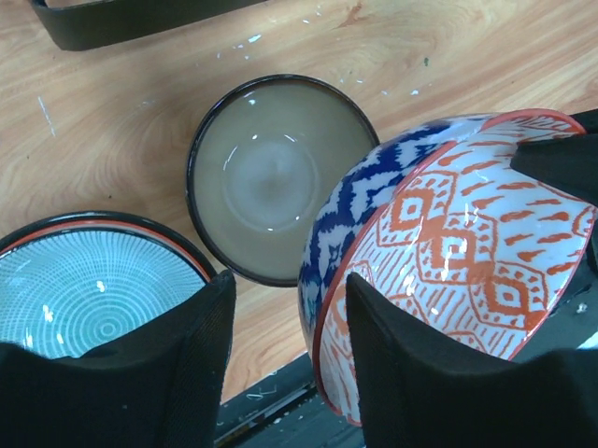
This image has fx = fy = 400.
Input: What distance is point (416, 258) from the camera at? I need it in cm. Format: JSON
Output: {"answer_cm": 17.7}
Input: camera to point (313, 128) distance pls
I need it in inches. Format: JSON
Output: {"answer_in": 9.7}
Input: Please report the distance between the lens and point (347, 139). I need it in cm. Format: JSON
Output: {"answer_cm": 23.7}
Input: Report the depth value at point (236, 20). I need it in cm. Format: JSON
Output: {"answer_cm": 25.3}
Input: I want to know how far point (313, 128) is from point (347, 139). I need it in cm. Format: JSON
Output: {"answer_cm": 2.3}
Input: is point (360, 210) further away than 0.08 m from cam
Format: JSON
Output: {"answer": true}
